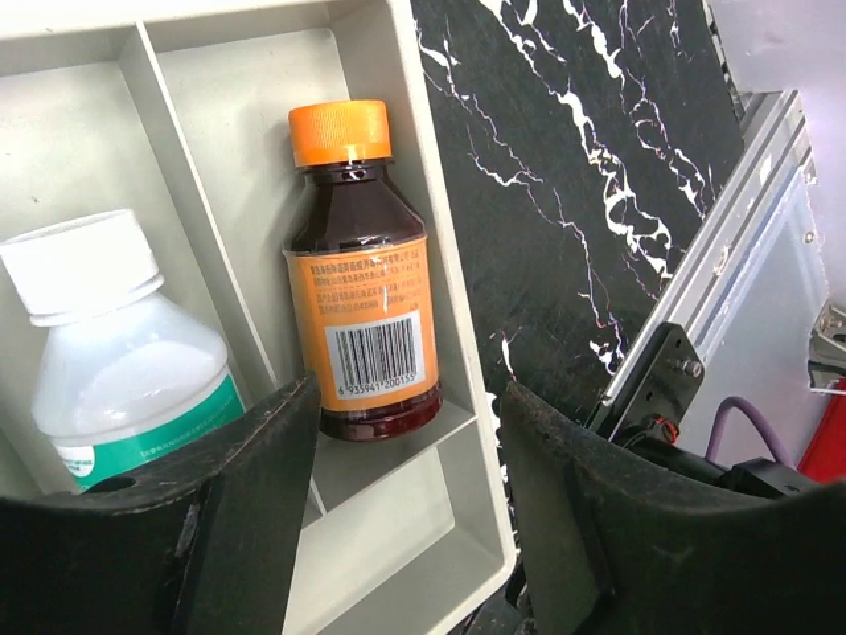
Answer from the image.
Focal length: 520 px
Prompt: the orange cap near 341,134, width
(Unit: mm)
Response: ~15mm

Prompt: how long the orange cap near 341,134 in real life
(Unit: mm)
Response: ~27mm

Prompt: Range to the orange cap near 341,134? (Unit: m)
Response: ~0.140m

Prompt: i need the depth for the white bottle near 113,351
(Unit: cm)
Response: ~11.5cm

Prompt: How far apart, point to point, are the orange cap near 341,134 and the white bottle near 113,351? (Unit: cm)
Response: ~7.9cm

